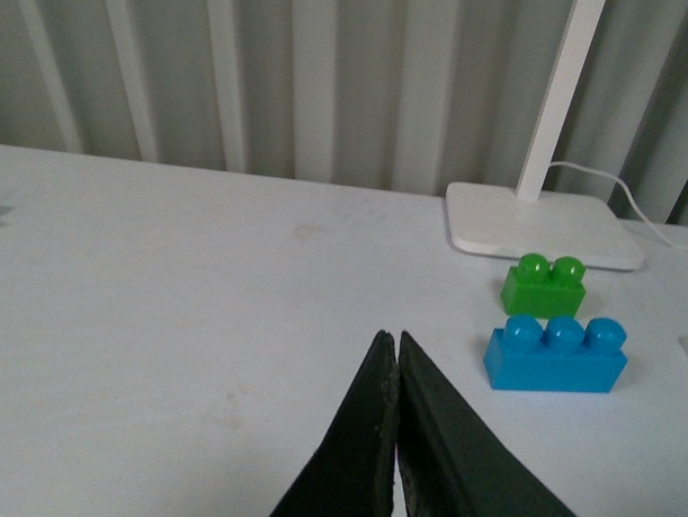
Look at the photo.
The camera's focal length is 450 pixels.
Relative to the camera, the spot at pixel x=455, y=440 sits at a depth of 6.7 cm.
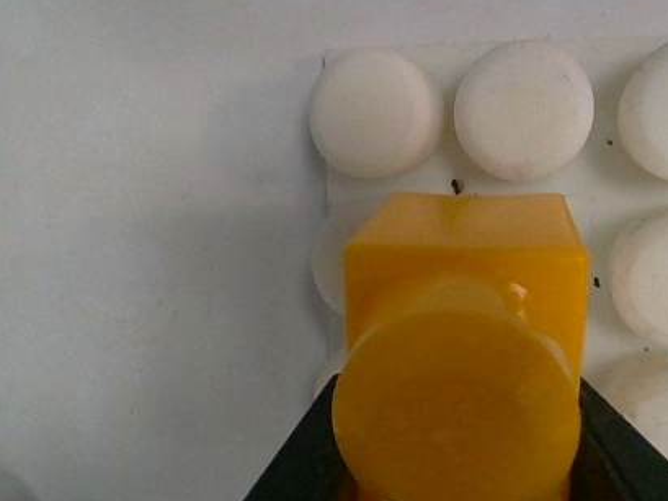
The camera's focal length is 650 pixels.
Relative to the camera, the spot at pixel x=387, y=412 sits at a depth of 7.1 cm.
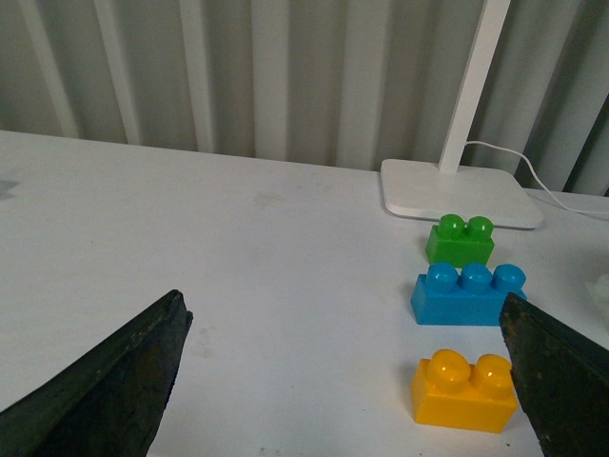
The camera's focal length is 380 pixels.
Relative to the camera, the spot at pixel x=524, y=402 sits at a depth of 8.9 cm.
